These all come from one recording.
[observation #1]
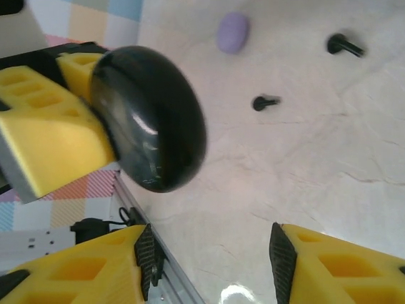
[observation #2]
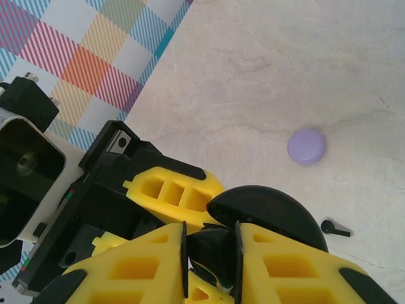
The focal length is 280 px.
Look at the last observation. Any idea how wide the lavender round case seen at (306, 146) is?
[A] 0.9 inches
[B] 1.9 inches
B
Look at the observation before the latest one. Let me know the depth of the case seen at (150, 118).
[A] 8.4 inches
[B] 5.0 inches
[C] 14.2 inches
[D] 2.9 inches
D
